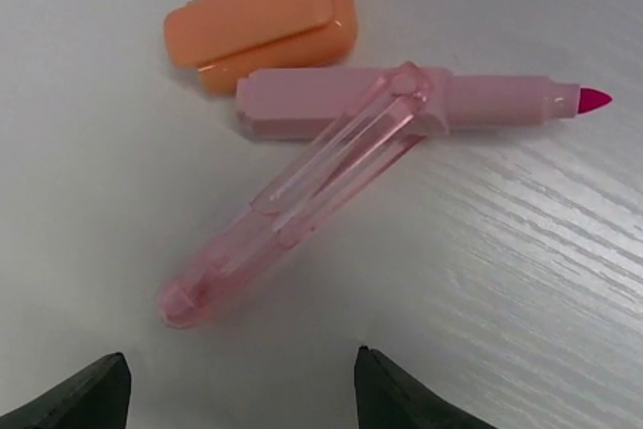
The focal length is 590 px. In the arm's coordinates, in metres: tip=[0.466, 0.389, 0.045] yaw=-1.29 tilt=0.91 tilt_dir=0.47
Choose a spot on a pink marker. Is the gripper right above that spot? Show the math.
Pink marker: pixel (500, 102)
Going straight down, the gripper lands at: (250, 359)
Gap right in the picture: about 0.063 m
Gap up in the picture: about 0.058 m
Picture right, in the arm's axes = (cos(yaw), sin(yaw)) = (cos(-1.29), sin(-1.29)) = (0.277, -0.961)
Picture up, in the arm's axes = (-sin(yaw), cos(yaw)) = (0.961, 0.277)
Move = gap right * picture right + gap up * picture up = 0.063 * (0.277, -0.961) + 0.058 * (0.961, 0.277) = (0.073, -0.044) m
Target = tip + move = (0.466, 0.389) + (0.073, -0.044) = (0.539, 0.345) m
Distance to move = sqrt(0.073^2 + (-0.044)^2) = 0.085 m
Lined up (within 0.02 m)? 0.085 >= 0.02, so no
